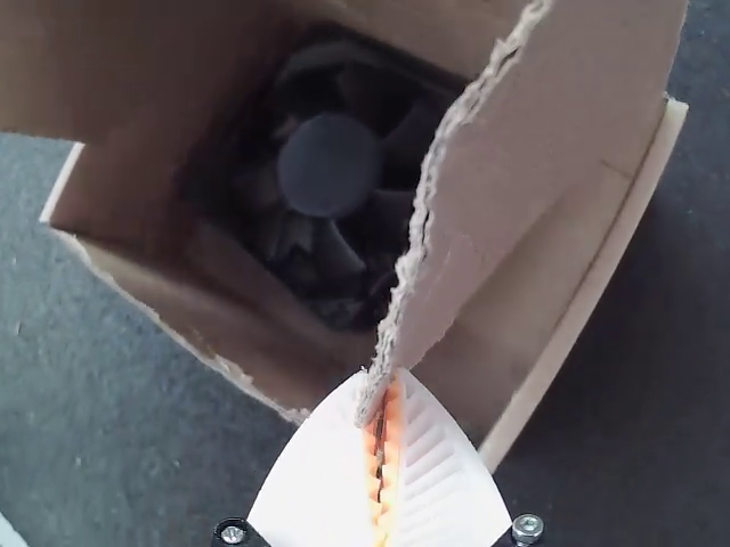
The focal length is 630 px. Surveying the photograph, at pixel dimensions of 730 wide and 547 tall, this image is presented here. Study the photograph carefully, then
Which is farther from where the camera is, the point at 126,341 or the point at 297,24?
the point at 126,341

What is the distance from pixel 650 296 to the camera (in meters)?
0.220

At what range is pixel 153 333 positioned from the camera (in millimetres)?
280

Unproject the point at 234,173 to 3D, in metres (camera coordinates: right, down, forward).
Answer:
(-0.057, -0.046, 0.248)

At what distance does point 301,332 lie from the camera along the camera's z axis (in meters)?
0.254

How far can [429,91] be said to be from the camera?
0.230 metres

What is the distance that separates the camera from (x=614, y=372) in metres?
0.221

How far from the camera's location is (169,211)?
0.256 metres

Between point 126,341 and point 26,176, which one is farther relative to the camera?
point 26,176

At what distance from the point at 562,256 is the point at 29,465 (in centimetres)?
30.5

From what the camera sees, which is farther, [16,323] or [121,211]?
[16,323]

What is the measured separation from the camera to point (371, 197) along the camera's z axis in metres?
0.229

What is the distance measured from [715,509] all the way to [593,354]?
87 mm

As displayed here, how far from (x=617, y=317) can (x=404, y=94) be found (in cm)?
11.8

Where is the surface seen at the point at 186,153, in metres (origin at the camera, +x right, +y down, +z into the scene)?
(-0.078, -0.056, 0.247)

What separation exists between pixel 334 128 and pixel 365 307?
6.9cm

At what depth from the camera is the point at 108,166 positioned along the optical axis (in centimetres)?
21.1

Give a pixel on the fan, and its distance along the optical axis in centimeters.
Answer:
(331, 158), 23.1 centimeters
